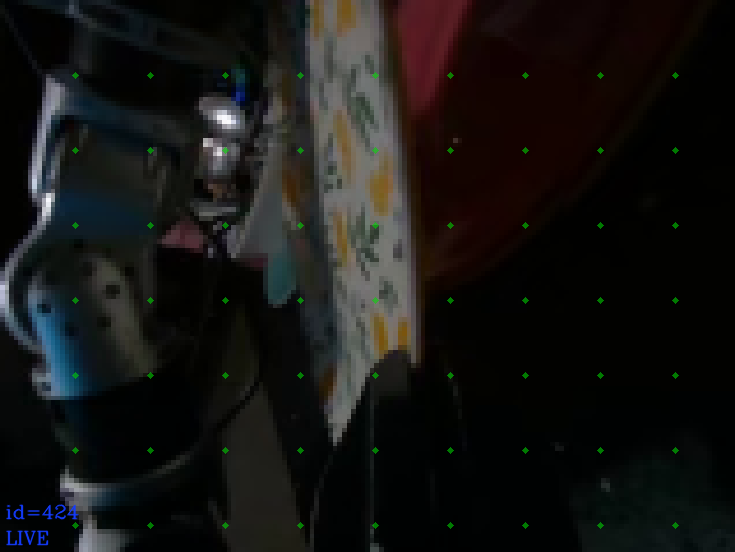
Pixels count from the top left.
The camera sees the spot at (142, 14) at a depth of 20.1 centimeters.
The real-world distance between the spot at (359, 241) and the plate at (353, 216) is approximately 0.8 centimeters.
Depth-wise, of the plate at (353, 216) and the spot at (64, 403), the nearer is the plate at (353, 216).
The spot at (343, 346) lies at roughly 19.6 centimeters from the camera.
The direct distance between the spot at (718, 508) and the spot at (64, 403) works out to 23.2 centimeters.
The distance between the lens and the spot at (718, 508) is 12.1 centimeters.
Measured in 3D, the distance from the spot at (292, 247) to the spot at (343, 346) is 7.8 centimeters.
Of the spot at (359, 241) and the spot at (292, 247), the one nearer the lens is the spot at (359, 241).
